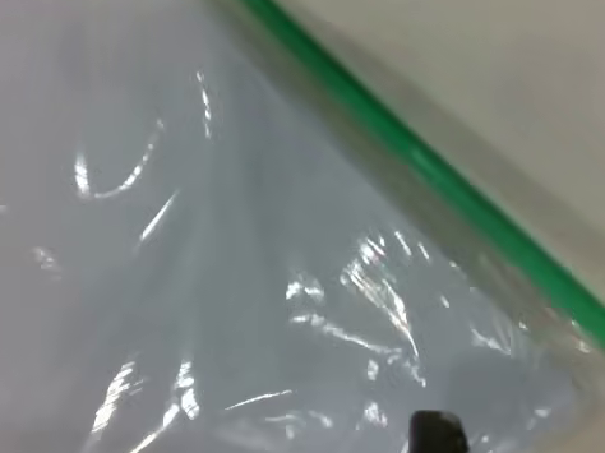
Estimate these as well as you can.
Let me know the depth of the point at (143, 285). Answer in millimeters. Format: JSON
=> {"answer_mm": 271}
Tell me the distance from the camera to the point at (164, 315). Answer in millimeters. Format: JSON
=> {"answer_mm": 268}
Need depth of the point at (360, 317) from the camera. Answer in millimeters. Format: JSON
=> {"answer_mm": 258}
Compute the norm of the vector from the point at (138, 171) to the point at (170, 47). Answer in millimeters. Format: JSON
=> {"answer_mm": 46}
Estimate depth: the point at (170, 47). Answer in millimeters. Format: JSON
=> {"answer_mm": 284}
